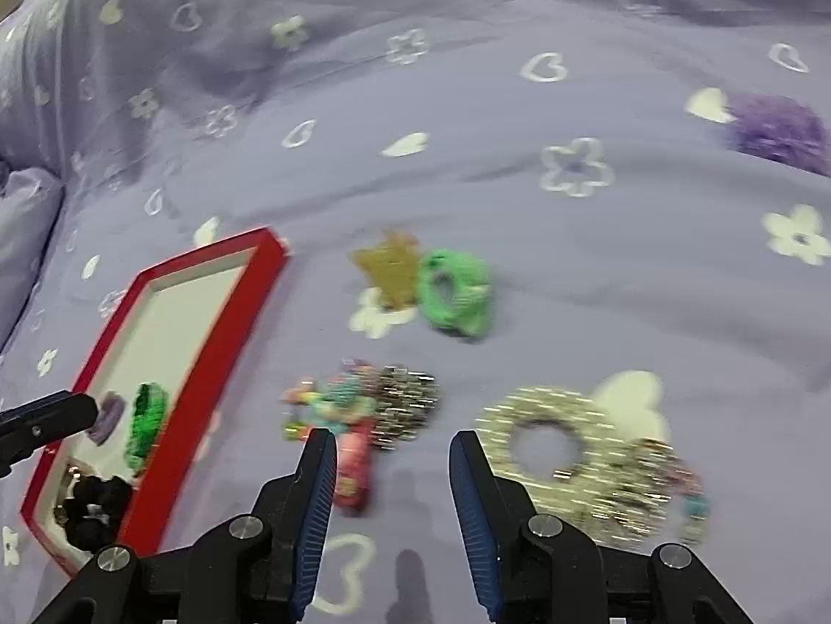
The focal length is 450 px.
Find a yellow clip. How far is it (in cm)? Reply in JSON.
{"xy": [387, 262], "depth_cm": 24.3}
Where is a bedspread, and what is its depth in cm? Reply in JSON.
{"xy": [521, 8], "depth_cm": 33.7}
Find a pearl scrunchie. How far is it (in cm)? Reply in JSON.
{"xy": [550, 431], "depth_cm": 17.7}
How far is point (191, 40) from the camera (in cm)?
43.3
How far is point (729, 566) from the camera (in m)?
0.108
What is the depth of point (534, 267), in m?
0.228
